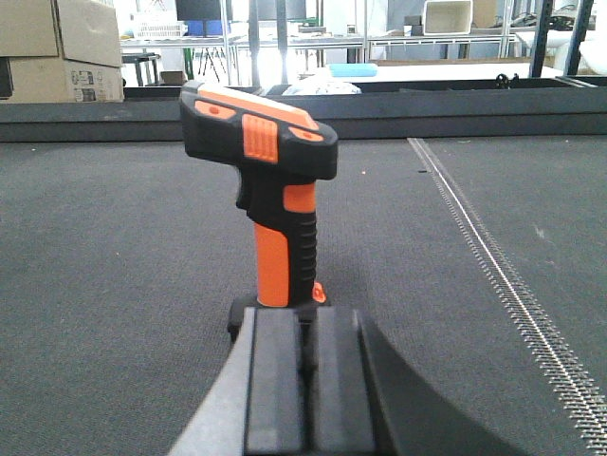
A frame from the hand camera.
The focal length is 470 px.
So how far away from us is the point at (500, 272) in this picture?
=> About 43.9 centimetres from the camera.
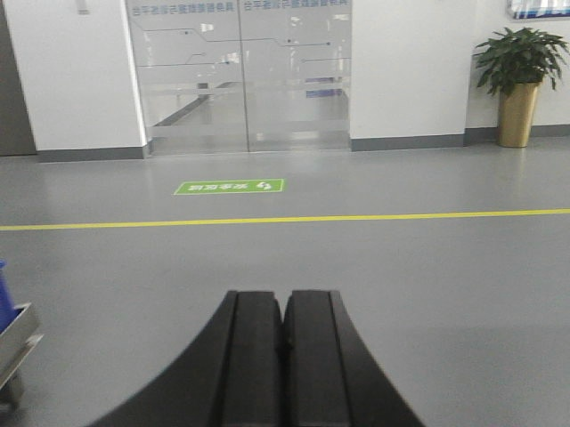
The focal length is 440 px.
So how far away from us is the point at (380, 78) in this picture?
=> About 353.3 centimetres from the camera.
